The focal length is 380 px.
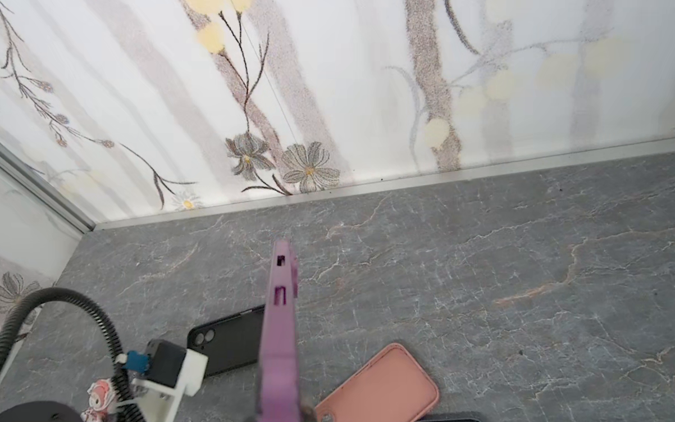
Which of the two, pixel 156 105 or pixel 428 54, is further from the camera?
pixel 156 105

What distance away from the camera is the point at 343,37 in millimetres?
490

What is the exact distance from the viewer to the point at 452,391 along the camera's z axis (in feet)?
1.36

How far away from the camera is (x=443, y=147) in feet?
1.95

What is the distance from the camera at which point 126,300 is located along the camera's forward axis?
25.19 inches

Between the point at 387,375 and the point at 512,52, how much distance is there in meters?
0.38

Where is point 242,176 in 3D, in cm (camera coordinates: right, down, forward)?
(-17.7, -6.0, 68.2)

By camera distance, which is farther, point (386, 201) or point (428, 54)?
point (386, 201)

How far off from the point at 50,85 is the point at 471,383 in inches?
28.54

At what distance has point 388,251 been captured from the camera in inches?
21.19

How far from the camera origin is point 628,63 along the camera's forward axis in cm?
49.0

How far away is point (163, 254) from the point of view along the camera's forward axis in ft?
2.24

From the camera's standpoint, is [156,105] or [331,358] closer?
[331,358]

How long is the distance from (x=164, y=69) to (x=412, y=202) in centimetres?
40.8

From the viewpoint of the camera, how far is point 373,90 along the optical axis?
0.54 m

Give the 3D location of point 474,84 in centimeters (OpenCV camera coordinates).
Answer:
(16.6, -14.9, 52.2)

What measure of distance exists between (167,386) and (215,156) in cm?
44.7
